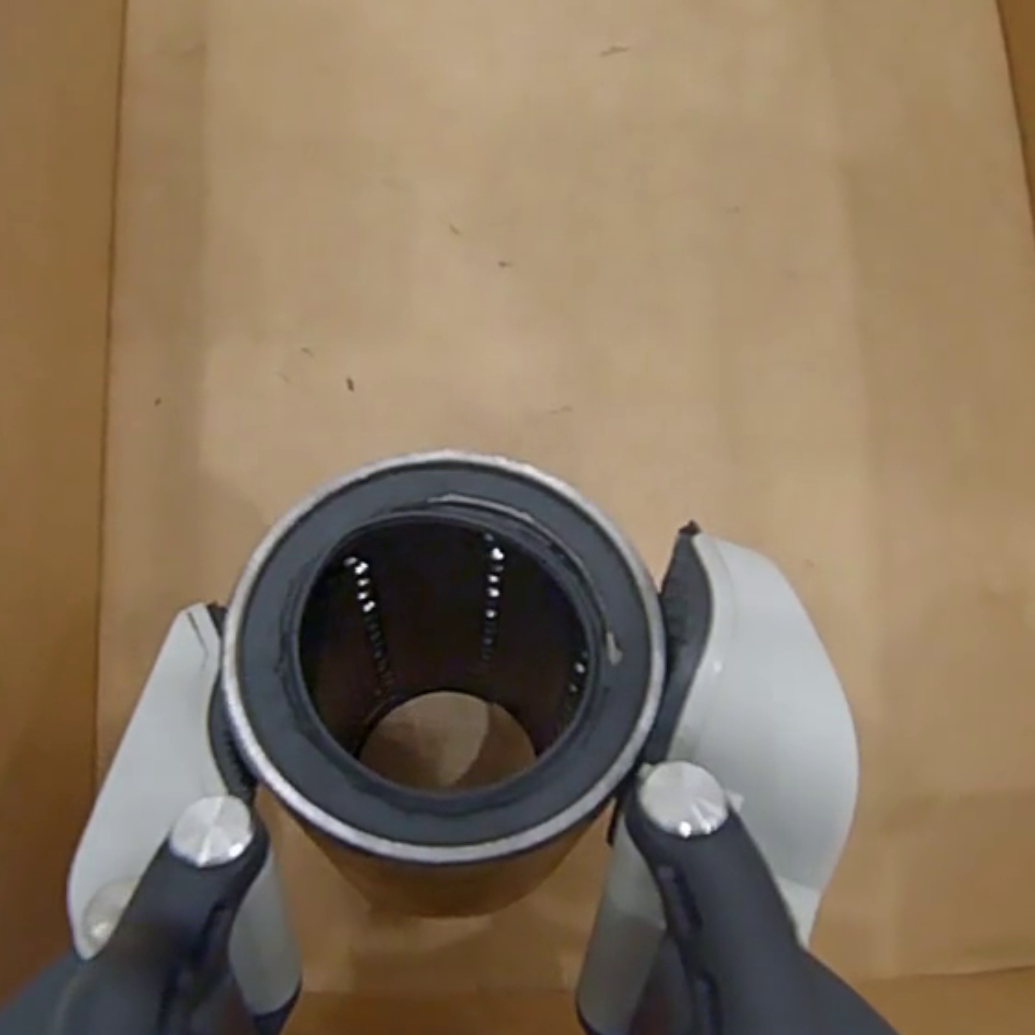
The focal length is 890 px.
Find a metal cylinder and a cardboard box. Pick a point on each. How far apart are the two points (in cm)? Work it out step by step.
Metal cylinder: pixel (439, 639), depth ~ 14.3 cm
Cardboard box: pixel (988, 159), depth ~ 19.1 cm
Gap in the image plane ~ 16.2 cm
Depth gap = 19.1 - 14.3 = 4.8 cm
Straight-line distance = sqrt(gap in the image plane**2 + depth gap**2) = sqrt(16.2**2 + 4.8**2) = 16.9 cm
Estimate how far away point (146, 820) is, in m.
0.096
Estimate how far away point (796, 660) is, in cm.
10.1
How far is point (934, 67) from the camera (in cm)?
19.4
